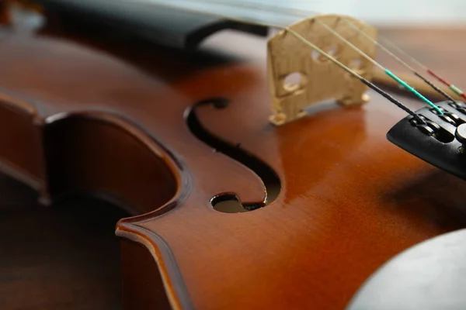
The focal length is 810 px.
**Question:** how far away is the violin bridge located at (314, 69) from the camera in this shot
**Answer:** around 29.0 cm

**Question:** how far away is the f-hole located at (237, 156) from the camera in this shot
**Answer:** around 27.1 cm

**Question:** how wide would u say the violin bridge located at (314, 69) is
**Answer:** around 4.4 cm

